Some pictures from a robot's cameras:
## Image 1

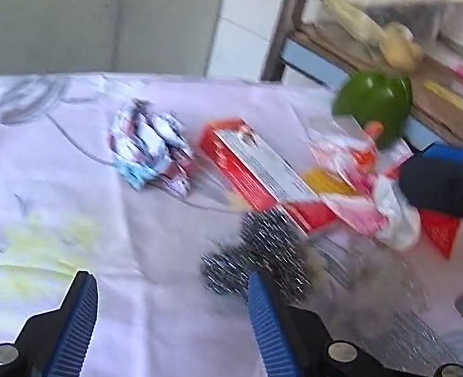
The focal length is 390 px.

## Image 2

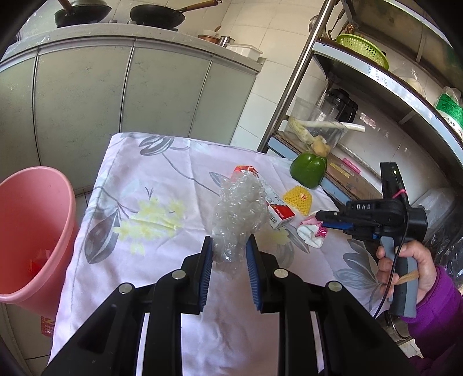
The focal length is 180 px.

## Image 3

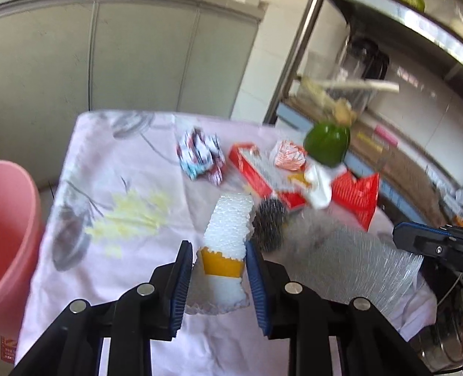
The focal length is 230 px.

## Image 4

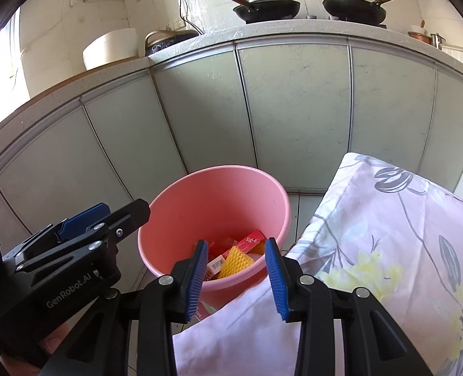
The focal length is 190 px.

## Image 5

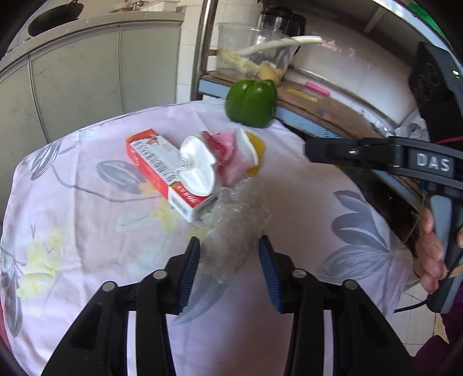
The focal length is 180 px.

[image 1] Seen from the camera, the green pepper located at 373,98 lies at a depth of 403 mm.
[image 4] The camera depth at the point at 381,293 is 130 mm.
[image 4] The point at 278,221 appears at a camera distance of 301 mm.
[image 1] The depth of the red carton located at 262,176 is 307 mm.
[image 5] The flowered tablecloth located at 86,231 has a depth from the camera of 128 mm.
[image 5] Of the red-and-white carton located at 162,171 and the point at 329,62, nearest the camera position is the red-and-white carton located at 162,171.
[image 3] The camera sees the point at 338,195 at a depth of 333 mm.
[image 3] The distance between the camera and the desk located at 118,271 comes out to 175 mm.
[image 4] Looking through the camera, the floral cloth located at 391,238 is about 170 mm away.
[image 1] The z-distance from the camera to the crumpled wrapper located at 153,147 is 270 mm.
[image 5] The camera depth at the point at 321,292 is 62 mm.
